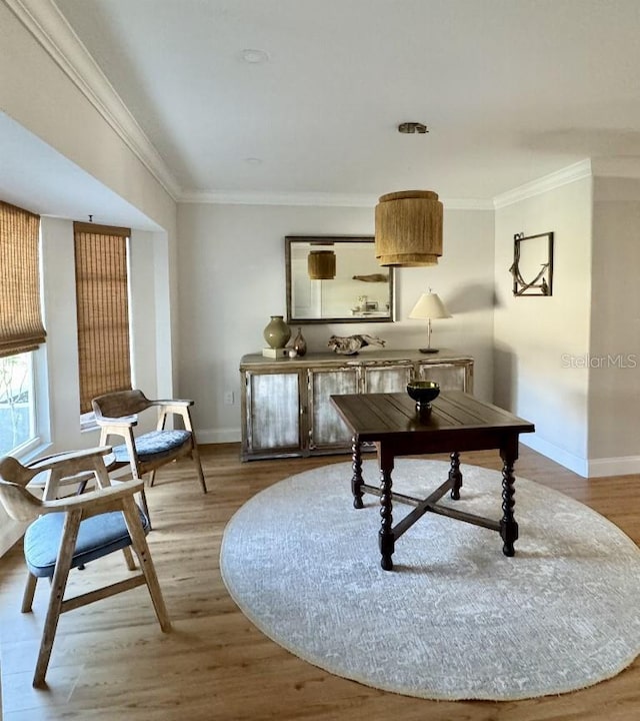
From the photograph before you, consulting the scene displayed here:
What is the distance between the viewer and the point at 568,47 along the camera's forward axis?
204cm

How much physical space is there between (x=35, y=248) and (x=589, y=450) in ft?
14.1

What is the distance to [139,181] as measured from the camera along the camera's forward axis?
3299 millimetres

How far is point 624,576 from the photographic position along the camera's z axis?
96.4 inches

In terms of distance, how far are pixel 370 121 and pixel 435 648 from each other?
2.66 meters

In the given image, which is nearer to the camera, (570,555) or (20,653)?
(20,653)

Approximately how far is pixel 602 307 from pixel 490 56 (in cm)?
239

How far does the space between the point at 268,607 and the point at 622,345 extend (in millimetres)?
3269

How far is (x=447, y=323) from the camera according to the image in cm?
518

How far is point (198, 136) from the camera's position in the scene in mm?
3119

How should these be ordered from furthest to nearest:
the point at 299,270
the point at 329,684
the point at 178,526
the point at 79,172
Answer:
the point at 299,270 → the point at 178,526 → the point at 79,172 → the point at 329,684

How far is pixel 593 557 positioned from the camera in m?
2.62

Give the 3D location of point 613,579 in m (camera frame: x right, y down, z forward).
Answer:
(1.43, 1.06, 2.43)

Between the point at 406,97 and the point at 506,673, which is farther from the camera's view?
the point at 406,97

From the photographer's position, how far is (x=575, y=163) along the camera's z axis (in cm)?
377

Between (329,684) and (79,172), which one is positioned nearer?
(329,684)

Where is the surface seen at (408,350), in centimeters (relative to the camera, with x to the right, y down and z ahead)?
(89, -10, 499)

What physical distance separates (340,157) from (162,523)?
2.75 meters

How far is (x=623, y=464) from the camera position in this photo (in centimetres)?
392

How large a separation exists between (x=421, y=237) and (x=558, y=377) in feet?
8.29

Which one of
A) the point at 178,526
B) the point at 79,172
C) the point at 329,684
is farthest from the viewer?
the point at 178,526

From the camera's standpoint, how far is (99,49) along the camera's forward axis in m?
2.03

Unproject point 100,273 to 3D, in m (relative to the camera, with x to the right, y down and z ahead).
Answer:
(-1.75, -0.69, 3.98)
